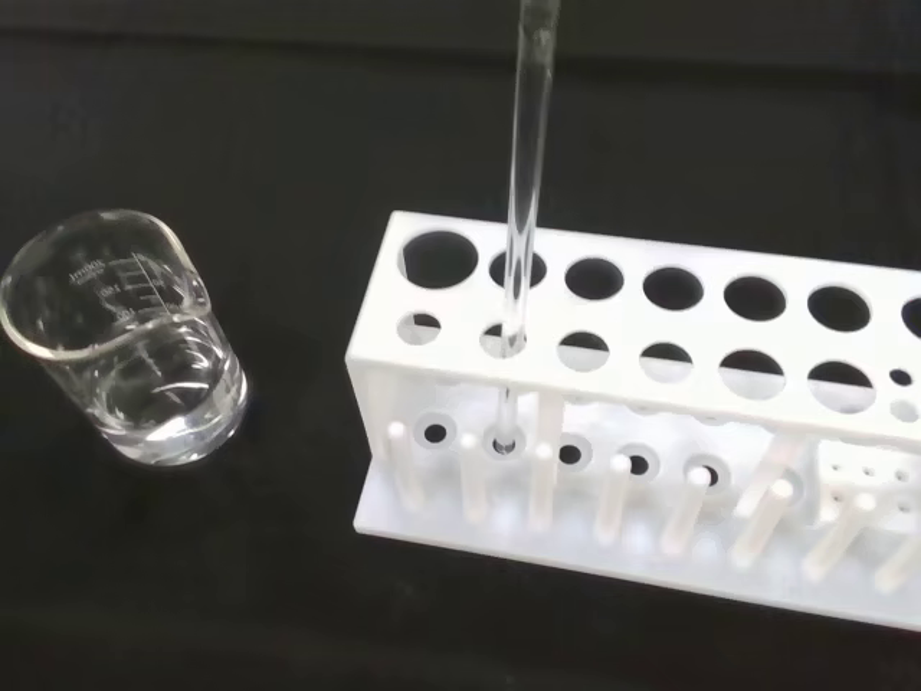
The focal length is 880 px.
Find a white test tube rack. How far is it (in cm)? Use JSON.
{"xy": [787, 461], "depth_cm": 30.3}
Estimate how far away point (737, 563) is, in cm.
34.5
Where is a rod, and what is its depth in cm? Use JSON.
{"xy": [520, 251], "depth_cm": 27.1}
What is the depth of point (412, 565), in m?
0.357
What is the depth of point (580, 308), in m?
0.314
